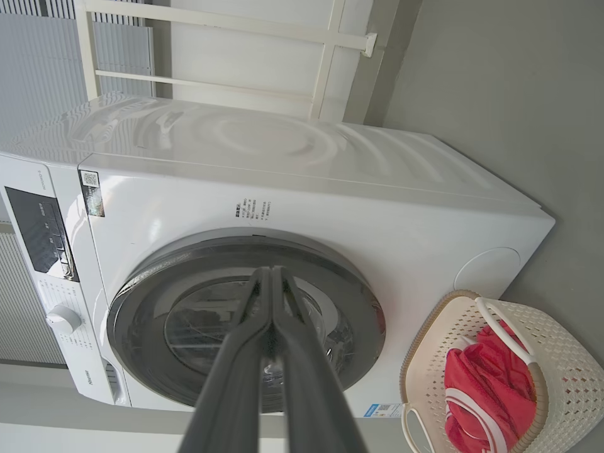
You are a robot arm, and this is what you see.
Check whether the distance from the camera to the spot at (301,211) is below 800 mm.
Yep
what is distance of the spot at (358,58) to the camera
1261 mm
From the camera, how far is the spot at (200,36)?
1161 mm
camera to the spot at (533,129) longer than camera to the spot at (482,118)?
Nope
How much distance separates the camera from the spot at (5,15)?
972 mm
Has the spot at (496,41) got more than 300 mm of space between it and the camera?
Yep
Estimate how far the spot at (496,41) lies from the spot at (482,118) in the physical scene.
157 mm
Kindly provide the distance between the spot at (200,36) and the spot at (358,58).
605 mm
